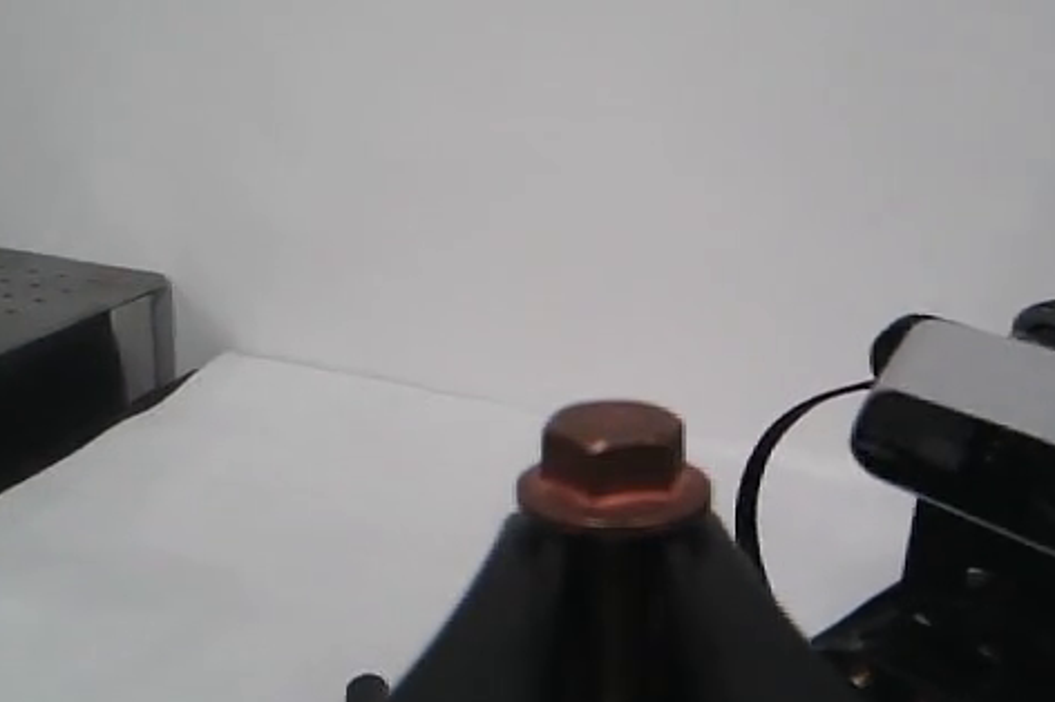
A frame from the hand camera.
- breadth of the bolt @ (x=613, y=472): 16 millimetres.
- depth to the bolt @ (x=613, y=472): 109 millimetres.
